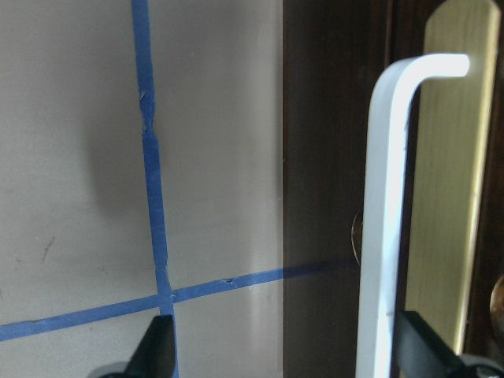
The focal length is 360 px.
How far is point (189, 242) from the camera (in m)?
0.270
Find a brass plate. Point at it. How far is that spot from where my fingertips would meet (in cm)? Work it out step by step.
Where the fingertips would meet: pixel (282, 321), depth ≈ 16.0 cm
Brass plate: pixel (448, 157), depth ≈ 13.6 cm
Ahead = object depth − fingertip depth = 13.6 − 16.0 = -2.4 cm
Right of the fingertips ≈ 6.1 cm
Down from the fingertips ≈ -7.0 cm
Straight-line distance = √(ahead² + right² + down²) = √((-2.4)² + 6.1² + (-7.0)²) = 9.6 cm
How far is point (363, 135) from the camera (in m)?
0.190
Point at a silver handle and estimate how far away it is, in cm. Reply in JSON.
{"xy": [386, 220], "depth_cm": 14.7}
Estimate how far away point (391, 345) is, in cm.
15.7
